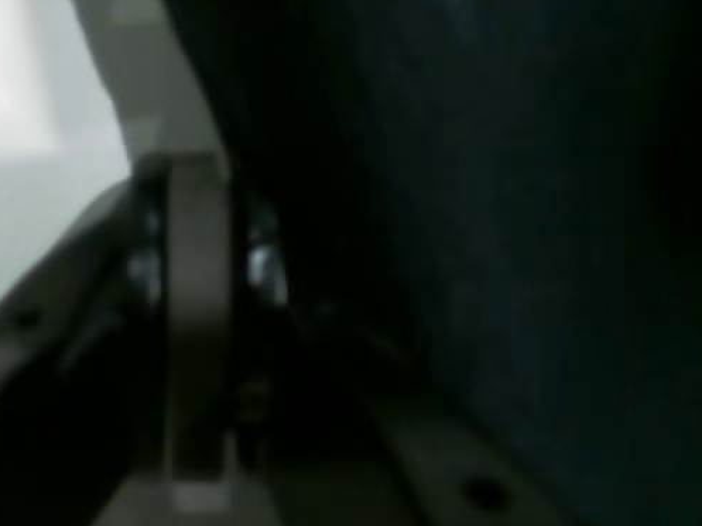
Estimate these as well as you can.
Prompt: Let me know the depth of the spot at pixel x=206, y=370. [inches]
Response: About 3.8 in.

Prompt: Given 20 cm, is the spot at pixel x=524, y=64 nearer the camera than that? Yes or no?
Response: yes

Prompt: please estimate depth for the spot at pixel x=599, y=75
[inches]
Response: Its depth is about 5.5 in.

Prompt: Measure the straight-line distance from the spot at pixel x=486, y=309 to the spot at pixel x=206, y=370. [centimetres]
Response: It's about 5.4 cm.

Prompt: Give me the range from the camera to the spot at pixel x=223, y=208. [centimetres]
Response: 9.7 cm from the camera.

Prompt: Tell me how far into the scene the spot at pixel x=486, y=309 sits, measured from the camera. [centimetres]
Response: It's about 13.2 cm away.

